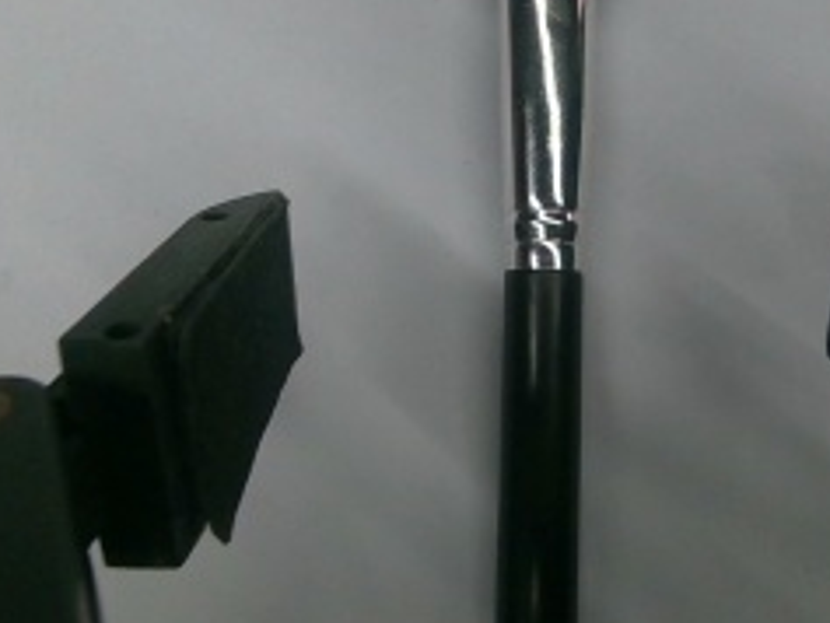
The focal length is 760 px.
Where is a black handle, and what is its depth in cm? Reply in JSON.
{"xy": [534, 600], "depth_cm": 10.5}
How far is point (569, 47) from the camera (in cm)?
11.7
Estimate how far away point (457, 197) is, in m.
0.126
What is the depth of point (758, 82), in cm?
12.9
